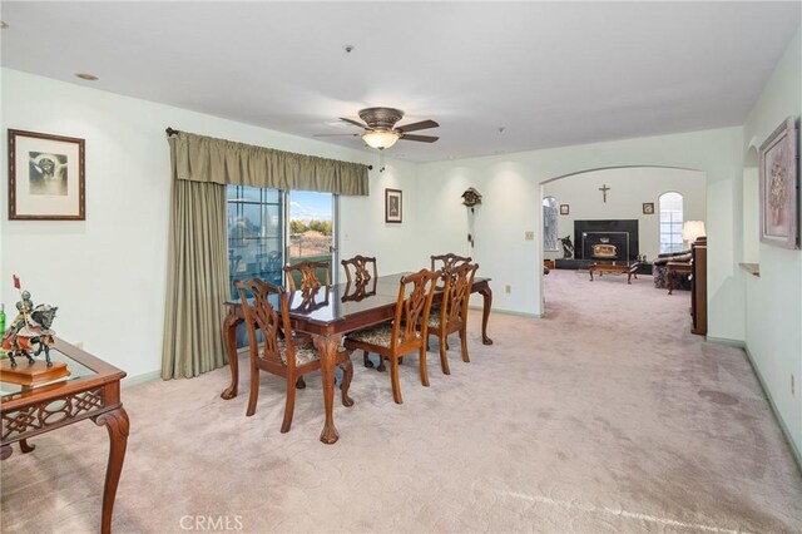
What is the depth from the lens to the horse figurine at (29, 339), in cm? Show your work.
Edge pixels: (32, 307), (32, 363)
Actual size across the view ≈ 22.1 cm
Size in the image = 363 - 307 = 56 px
Focal length ≈ 430 px
Distance = focal length × actual size / size in the image = 430 × 22.1 / 56 = 169.7 cm
